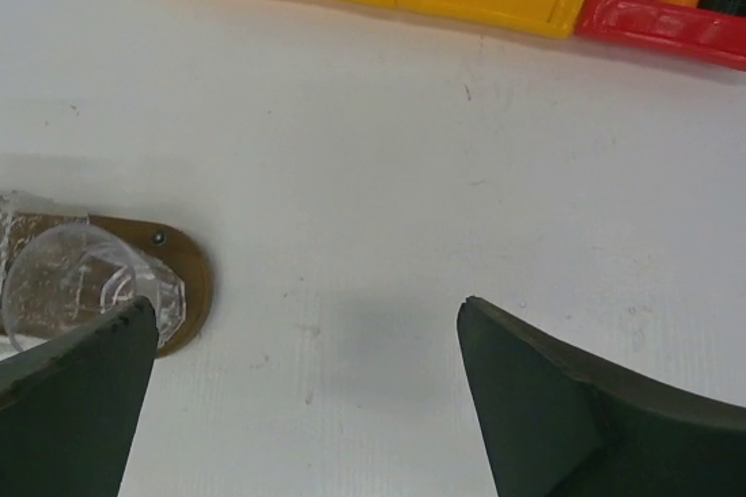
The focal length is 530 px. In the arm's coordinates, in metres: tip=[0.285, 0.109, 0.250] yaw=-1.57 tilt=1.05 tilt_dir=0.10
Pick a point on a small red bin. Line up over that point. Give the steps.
Small red bin: pixel (620, 12)
Where the gripper would land: (366, 323)
Error right in the image ≈ 0.167 m
Error up in the image ≈ 0.195 m
Image right, in the arm's axes = (cos(yaw), sin(yaw)) = (cos(-1.57), sin(-1.57)) = (0.001, -1.000)
Image up, in the arm's axes = (-sin(yaw), cos(yaw)) = (1.000, 0.001)
Move = error right × image right + error up × image up = 0.167 × (0.001, -1.000) + 0.195 × (1.000, 0.001) = (0.195, -0.167) m
Goal = tip + move = (0.285, 0.109) + (0.195, -0.167) = (0.480, -0.058) m
Length of the move = √(0.195² + (-0.167)²) = 0.257 m
Lined up already (within 0.02 m)? 0.257 ≥ 0.02, so no
